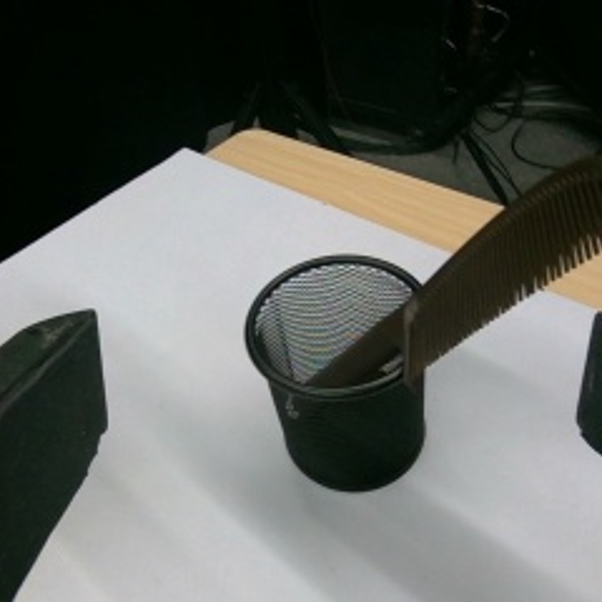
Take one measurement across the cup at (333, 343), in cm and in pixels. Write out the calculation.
Real size ≈ 12.6 cm
Opposite edges: (329, 256), (341, 489)
Size in pixels = sqrt((341 - 329)^2 + (489 - 256)^2) = 233 px
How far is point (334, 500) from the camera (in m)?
0.297
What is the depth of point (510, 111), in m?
1.772
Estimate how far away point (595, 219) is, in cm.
16.3
